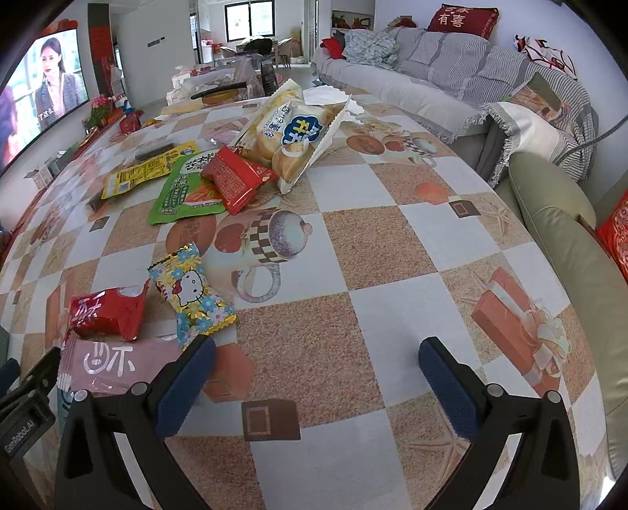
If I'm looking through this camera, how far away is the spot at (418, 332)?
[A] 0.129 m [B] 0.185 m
[A]
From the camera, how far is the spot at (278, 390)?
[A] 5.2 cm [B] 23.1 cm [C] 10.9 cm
[C]
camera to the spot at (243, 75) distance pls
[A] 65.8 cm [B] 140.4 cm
[A]
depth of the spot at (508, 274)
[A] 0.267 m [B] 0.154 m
[B]
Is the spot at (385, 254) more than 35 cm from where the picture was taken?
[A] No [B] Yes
[A]
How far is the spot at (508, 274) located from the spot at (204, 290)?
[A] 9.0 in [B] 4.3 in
[A]
